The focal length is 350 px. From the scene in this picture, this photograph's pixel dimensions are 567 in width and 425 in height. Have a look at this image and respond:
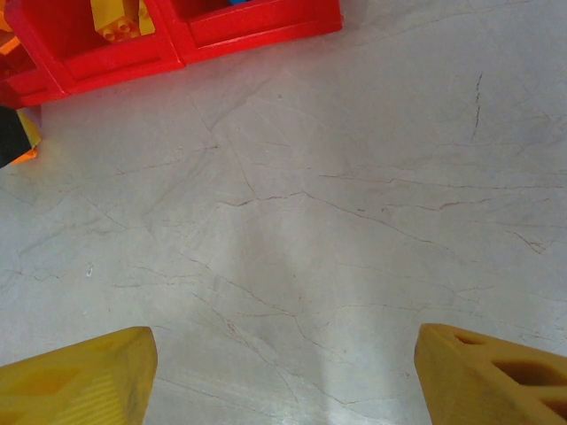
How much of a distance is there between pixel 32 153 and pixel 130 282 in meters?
0.180

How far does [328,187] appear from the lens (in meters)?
0.243

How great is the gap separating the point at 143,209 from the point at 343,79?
0.191 m

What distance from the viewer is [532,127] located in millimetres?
206

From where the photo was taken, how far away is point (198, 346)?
0.260 meters

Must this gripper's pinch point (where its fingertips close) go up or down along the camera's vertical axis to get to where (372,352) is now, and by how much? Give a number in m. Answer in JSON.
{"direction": "down", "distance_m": 0.053}

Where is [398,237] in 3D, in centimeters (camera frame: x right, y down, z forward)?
(7.6, 1.6, 22.3)

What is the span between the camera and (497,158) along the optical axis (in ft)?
0.688

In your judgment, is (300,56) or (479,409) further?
(300,56)

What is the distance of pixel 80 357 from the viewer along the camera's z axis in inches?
2.86

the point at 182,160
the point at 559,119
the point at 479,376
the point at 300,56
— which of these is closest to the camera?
the point at 479,376

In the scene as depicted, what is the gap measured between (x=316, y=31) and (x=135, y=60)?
0.141 meters

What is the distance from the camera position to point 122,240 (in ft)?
0.978

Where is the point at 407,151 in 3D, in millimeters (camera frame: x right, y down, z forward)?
(85, -41, 228)

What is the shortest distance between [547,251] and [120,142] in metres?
0.331

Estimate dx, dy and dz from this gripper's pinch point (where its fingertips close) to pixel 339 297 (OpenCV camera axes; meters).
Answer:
(0.038, 0.020, 0.137)

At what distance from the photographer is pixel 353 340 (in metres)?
0.224

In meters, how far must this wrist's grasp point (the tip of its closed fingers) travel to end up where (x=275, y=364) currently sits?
0.161

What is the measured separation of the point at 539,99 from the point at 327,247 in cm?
15.6

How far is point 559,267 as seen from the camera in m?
0.192

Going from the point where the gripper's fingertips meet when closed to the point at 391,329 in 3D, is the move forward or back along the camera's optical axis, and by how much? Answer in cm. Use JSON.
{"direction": "forward", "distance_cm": 12.4}

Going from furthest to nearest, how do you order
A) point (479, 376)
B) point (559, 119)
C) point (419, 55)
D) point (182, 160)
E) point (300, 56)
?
point (182, 160), point (300, 56), point (419, 55), point (559, 119), point (479, 376)

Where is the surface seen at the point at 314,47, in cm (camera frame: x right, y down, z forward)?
(2.6, -12.6, 26.1)

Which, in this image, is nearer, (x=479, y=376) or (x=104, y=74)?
(x=479, y=376)

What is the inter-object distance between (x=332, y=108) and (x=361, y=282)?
12.3 cm

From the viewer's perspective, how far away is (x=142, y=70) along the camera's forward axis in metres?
0.268
